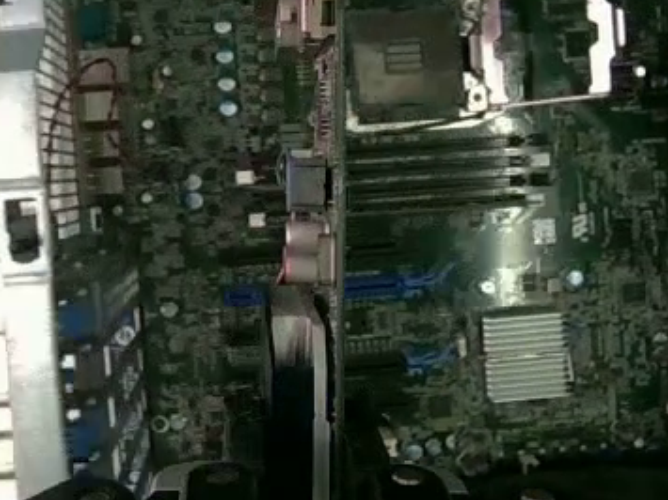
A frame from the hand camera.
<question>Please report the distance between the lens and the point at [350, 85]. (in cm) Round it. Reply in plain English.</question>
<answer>From where the picture was taken, the point at [350, 85] is about 38 centimetres away.</answer>
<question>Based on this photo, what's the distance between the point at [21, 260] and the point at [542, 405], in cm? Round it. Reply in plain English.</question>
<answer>Going straight from the point at [21, 260] to the point at [542, 405] covers 29 centimetres.</answer>
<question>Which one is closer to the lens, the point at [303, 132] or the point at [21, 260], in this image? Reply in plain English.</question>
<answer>Of the point at [303, 132] and the point at [21, 260], the camera is closer to the point at [21, 260].</answer>
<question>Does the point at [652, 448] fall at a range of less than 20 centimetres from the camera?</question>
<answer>No</answer>
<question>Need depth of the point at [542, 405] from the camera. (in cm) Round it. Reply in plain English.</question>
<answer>The point at [542, 405] has a depth from the camera of 41 centimetres.</answer>
